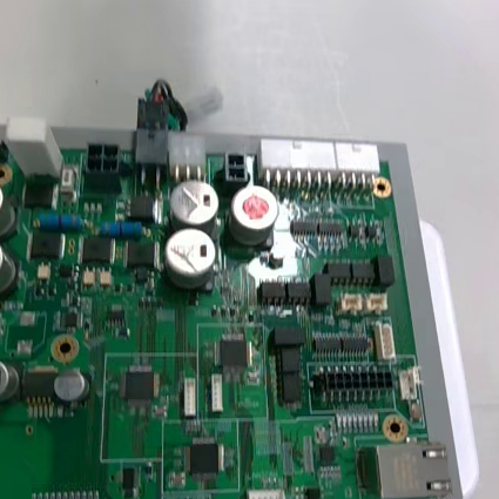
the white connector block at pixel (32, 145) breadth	0.017 m.
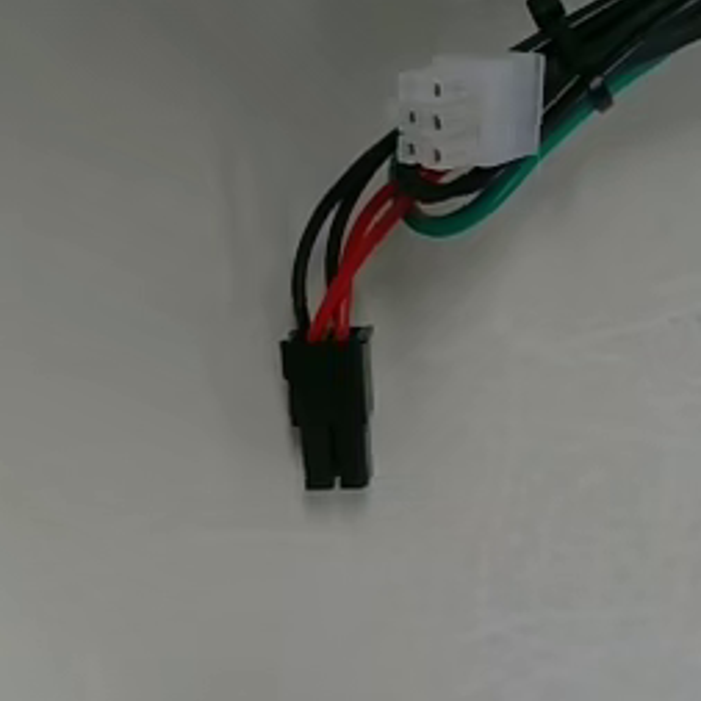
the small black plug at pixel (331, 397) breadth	0.013 m.
